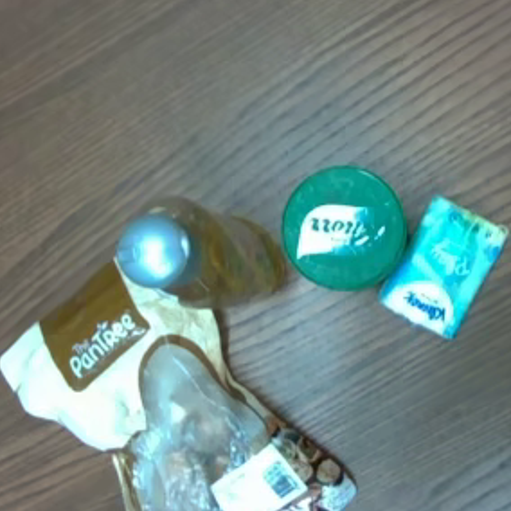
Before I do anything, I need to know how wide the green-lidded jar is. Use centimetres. 6.3
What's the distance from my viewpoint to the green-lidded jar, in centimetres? 29.9
